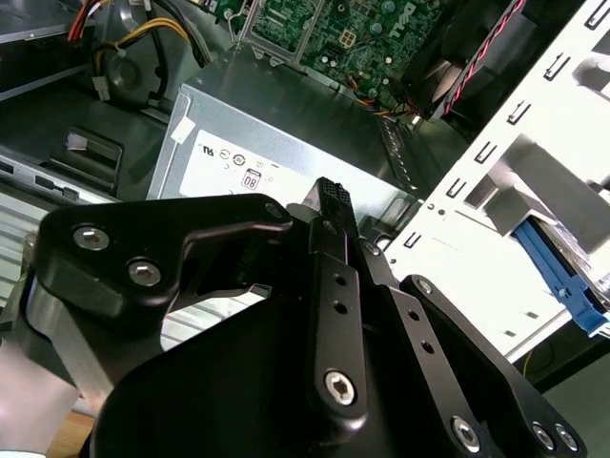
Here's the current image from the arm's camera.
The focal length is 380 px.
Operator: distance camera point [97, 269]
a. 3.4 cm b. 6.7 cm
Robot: b. 6.7 cm
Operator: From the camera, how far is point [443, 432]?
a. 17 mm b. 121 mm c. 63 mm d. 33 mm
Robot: c. 63 mm
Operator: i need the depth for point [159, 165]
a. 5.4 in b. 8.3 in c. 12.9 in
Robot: b. 8.3 in
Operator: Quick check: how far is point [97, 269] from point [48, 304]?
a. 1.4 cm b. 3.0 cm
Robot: a. 1.4 cm
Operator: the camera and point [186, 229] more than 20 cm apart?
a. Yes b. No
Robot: b. No
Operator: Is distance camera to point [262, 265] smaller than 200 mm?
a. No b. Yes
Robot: b. Yes
